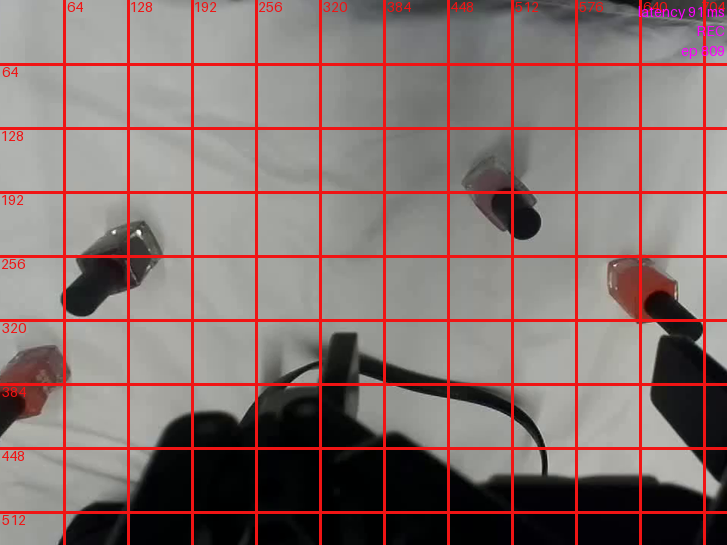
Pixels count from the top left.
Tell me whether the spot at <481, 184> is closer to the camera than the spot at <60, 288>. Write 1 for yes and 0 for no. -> 1
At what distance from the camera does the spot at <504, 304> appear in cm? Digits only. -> 38.2
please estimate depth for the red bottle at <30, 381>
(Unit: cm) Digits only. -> 36.1
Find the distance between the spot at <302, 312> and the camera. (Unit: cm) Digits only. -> 38.3
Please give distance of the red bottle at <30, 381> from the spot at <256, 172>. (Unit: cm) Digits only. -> 19.2
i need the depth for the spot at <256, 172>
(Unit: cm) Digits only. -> 34.3
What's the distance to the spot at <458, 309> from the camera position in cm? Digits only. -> 38.4
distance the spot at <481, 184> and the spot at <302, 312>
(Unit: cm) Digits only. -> 14.9
